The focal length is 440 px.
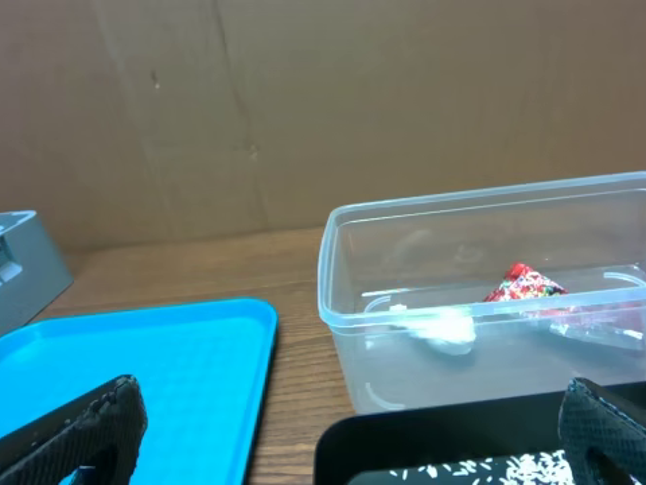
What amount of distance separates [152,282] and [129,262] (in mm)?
92

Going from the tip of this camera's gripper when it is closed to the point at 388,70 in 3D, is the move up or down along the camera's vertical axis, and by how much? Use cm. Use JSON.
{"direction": "up", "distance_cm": 24.7}

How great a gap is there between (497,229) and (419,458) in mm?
235

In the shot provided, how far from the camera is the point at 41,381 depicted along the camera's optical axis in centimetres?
41.6

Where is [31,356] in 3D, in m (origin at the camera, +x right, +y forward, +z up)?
(-0.294, 0.458, -0.115)

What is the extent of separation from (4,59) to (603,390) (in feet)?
2.343

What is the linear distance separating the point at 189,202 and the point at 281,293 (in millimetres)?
237

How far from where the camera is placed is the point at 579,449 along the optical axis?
84 mm

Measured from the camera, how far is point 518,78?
525mm

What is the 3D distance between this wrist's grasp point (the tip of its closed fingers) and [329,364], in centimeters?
28.8

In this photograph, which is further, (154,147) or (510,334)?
(154,147)

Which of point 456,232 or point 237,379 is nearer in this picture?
point 237,379

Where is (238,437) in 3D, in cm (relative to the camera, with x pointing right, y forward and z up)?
(-6.0, 31.8, -14.0)

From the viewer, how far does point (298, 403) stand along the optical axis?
34.1 centimetres

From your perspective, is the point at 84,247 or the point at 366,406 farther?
the point at 84,247

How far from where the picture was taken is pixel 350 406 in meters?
0.330

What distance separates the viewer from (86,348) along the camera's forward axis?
45.3cm

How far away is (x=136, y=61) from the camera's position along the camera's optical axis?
554 millimetres

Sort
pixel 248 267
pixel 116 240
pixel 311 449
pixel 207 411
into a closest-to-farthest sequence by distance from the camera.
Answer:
1. pixel 311 449
2. pixel 207 411
3. pixel 248 267
4. pixel 116 240

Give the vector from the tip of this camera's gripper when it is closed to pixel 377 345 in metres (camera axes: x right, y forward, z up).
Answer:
(0.029, 0.177, -0.030)

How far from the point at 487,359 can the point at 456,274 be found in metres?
0.175

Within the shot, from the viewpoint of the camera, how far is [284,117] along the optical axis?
57.2cm

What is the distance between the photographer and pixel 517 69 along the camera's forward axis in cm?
52.0

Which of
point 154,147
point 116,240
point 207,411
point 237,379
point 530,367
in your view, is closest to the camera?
point 530,367

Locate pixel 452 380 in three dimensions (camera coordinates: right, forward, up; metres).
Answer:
(0.087, 0.288, -0.092)

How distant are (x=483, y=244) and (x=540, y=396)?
195 mm

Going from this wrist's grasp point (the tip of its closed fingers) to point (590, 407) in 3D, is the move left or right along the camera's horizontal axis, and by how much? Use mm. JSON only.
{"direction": "right", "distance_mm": 46}
